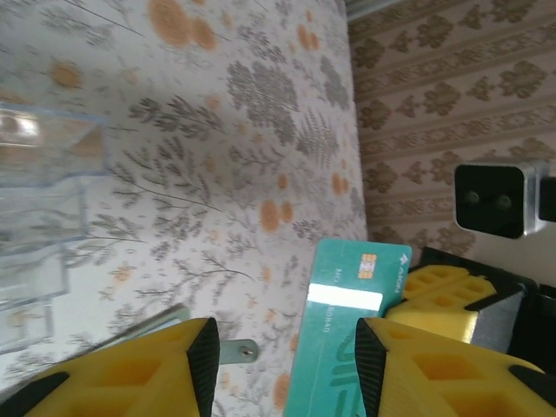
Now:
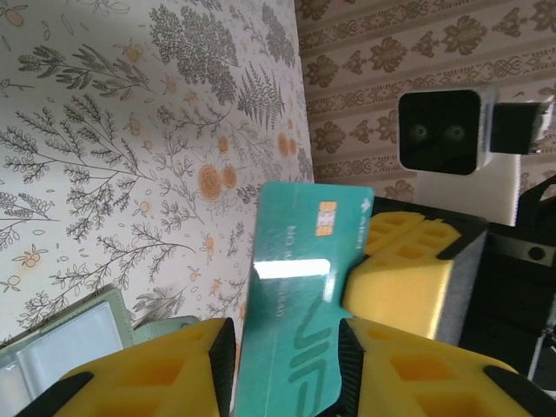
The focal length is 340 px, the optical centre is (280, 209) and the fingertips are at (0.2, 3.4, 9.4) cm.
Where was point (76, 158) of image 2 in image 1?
[163, 189]
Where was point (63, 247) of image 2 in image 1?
[147, 265]
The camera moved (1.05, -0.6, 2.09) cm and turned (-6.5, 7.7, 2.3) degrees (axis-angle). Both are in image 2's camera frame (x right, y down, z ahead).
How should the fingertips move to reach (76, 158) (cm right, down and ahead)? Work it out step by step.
In image 1: (163, 189)
Lens distortion: small
Without the rotation = (163, 189) rotated by (6.5, -7.7, -2.3) degrees = (106, 154)
Parallax in x = 106 - 76 = 30 px
Pixels from centre = 106 - 280 = -174 px
Depth = (focal length × move right - pixels from centre × move ahead) / parallax = (340 × 1.05 - (-174) × 2.09) / 30 = (357 - (-363.66)) / 30 = 720.66 / 30 = 24.0 cm
Right of the camera ≈ -14.6 cm
Down from the camera ≈ -3.6 cm
From the fingertips = (right, down, depth) - fingertips = (-14.6, -3.6, 24.0) - (0.2, 3.4, 9.4) = (-14.8, -7.0, 14.6) cm
Would closing now pinch that exact spot? no
